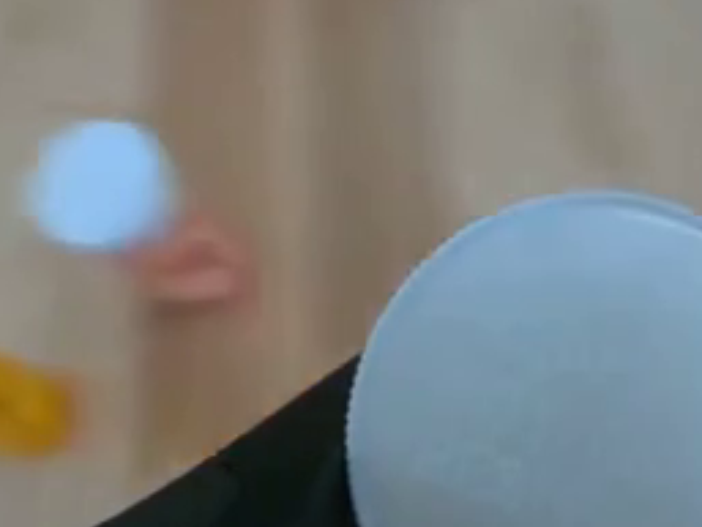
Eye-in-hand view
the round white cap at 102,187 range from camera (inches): 7
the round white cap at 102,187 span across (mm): 29
